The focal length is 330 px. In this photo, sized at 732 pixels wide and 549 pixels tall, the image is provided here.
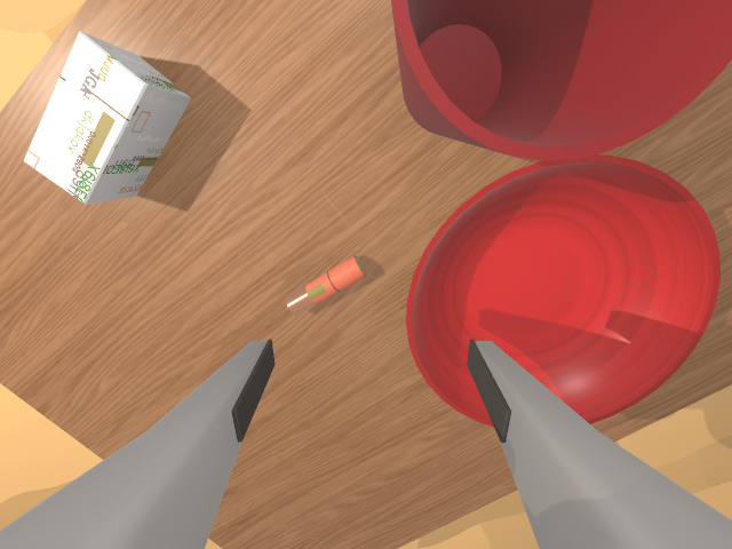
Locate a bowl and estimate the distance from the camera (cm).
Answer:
(567, 284), 20.0 cm

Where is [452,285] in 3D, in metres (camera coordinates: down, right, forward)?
(0.006, 0.051, 0.199)

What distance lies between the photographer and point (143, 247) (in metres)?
0.204

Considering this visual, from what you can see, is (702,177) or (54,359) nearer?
(702,177)

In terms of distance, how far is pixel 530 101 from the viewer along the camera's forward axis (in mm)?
132

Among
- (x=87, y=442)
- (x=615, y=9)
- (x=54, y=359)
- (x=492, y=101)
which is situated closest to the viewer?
(x=615, y=9)

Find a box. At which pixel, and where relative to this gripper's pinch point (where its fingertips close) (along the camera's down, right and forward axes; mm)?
(104, 122), offset (-91, -115, 37)

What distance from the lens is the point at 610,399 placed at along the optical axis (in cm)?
19.1

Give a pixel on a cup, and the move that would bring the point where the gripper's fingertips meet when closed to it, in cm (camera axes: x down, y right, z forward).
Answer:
(556, 69), offset (-10.0, 6.8, 1.4)

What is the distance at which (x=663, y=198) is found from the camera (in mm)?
155

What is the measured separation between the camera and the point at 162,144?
7.10 inches

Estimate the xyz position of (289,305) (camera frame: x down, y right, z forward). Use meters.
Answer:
(0.019, -0.045, 0.199)

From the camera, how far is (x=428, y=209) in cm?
19.1

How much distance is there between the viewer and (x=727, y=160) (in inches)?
7.03

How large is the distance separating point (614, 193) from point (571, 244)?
0.115ft

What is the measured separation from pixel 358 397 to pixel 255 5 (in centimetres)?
23.4

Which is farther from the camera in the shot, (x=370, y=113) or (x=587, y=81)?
(x=370, y=113)

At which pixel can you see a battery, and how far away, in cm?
(326, 286), 19.4 cm

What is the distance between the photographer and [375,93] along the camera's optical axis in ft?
0.565

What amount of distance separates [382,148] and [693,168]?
0.552ft

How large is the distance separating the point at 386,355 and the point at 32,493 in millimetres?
322
